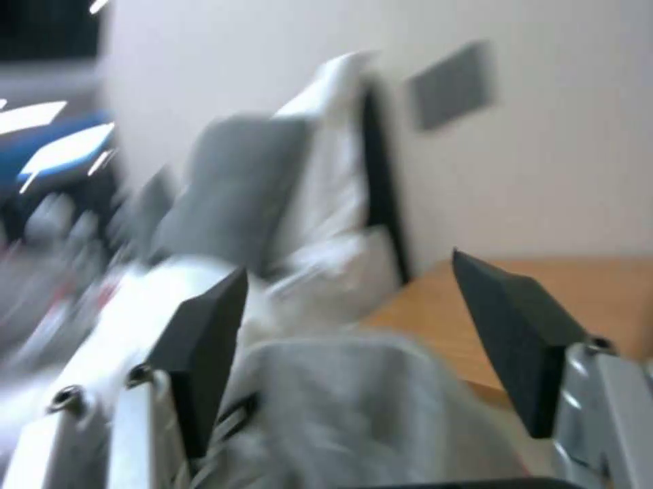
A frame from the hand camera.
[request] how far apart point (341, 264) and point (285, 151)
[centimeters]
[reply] 23.1cm
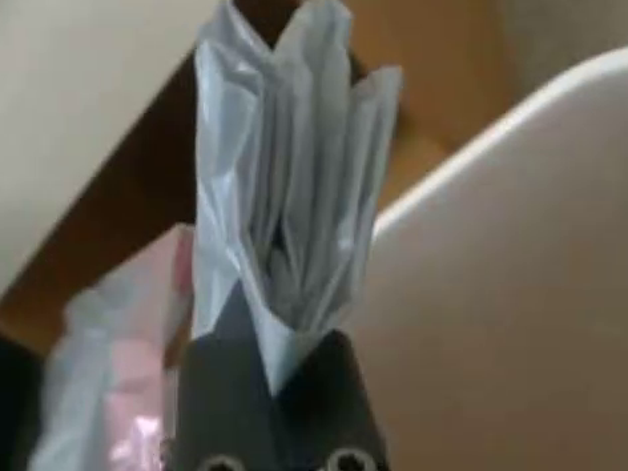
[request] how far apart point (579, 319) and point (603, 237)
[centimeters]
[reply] 3.8cm
